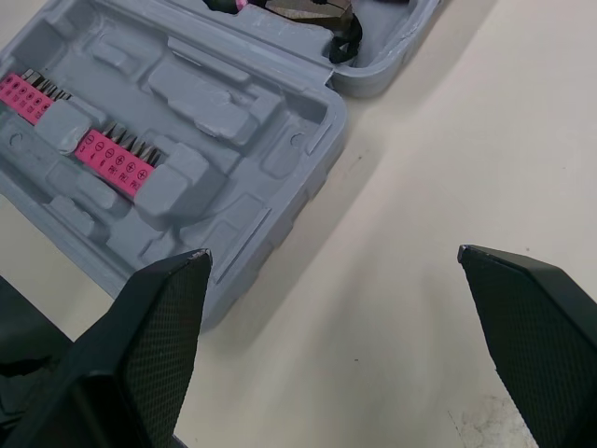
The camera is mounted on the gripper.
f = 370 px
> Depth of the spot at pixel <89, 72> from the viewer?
Roughly 20.4 centimetres.
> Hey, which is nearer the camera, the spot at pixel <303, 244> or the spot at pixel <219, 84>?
The spot at pixel <303, 244>.
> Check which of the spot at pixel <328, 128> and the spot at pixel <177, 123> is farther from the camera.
The spot at pixel <177, 123>.
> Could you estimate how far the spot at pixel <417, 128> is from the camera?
Roughly 15.5 centimetres.
